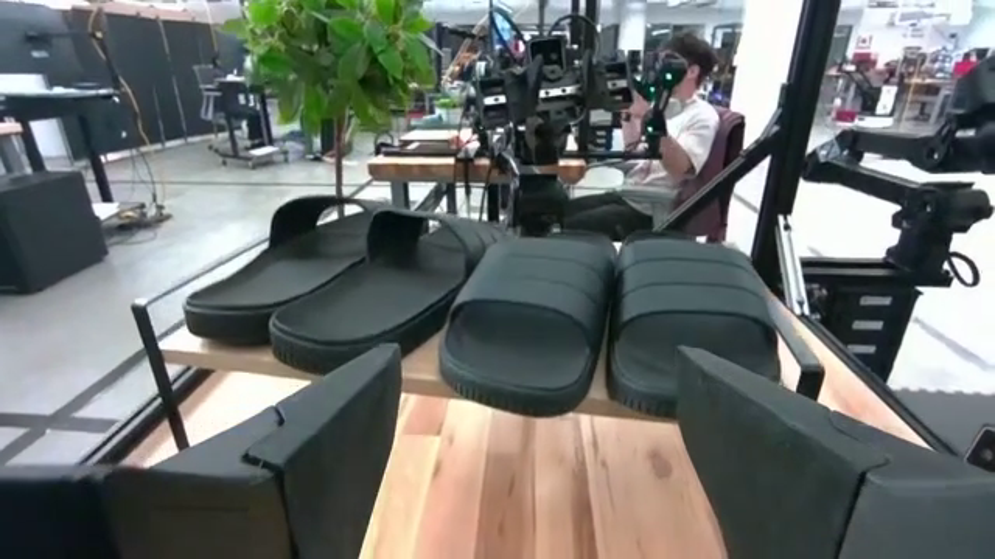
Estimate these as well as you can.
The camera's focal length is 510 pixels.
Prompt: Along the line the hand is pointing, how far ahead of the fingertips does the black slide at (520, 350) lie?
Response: 6.4 in forward.

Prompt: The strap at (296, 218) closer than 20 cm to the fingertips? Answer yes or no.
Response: no

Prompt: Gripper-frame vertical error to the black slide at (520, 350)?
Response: 3.1 in down.

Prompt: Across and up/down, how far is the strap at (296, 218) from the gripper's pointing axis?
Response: 7.8 in left and 1.7 in down.

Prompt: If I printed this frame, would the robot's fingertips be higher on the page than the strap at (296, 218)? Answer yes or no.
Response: No.

